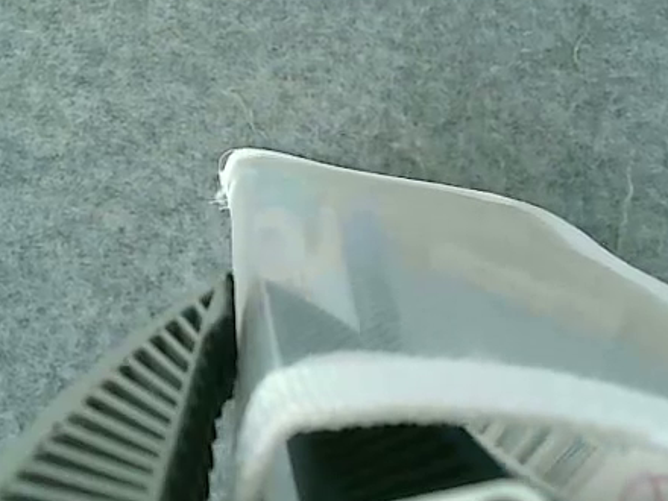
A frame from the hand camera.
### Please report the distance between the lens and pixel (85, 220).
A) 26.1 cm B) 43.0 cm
A

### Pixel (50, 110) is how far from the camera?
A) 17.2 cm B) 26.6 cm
B

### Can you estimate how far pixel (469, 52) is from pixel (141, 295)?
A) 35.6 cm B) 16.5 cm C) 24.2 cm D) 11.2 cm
B

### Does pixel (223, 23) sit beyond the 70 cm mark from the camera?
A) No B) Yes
A

